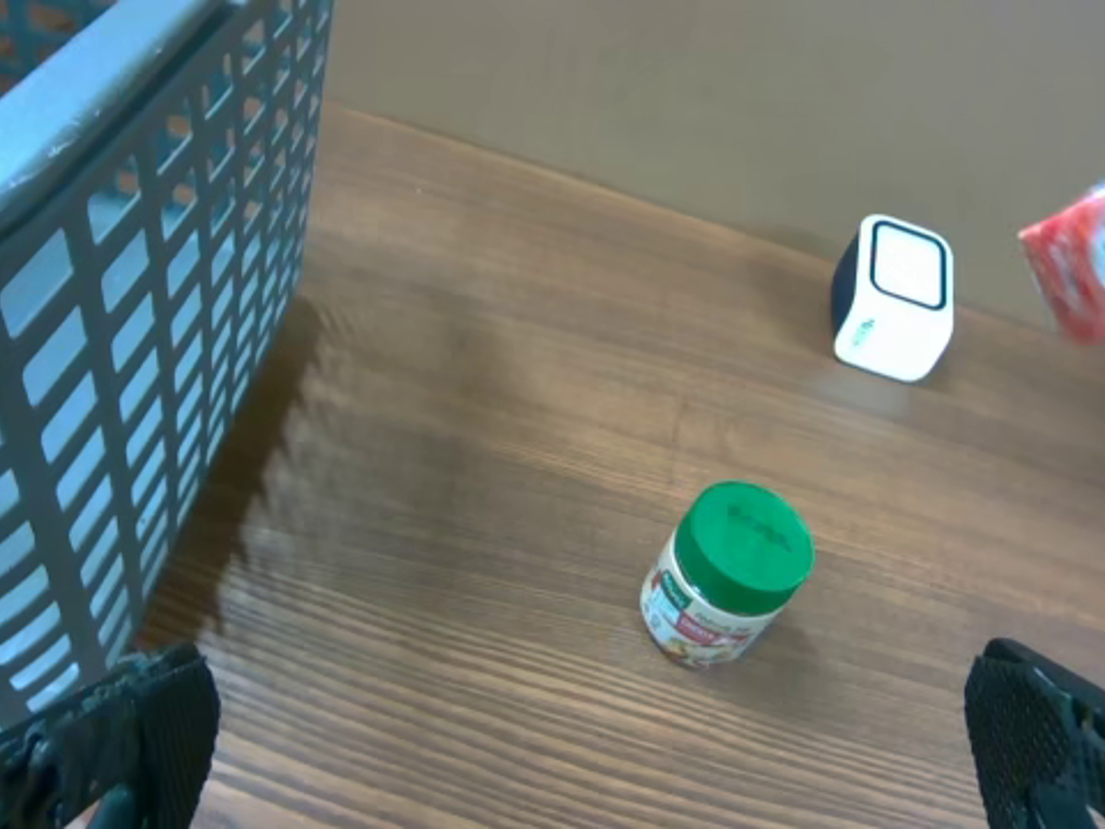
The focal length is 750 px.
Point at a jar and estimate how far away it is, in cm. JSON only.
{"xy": [733, 565], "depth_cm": 35.5}
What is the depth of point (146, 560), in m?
0.314
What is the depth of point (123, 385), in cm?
22.9
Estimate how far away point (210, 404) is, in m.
0.342
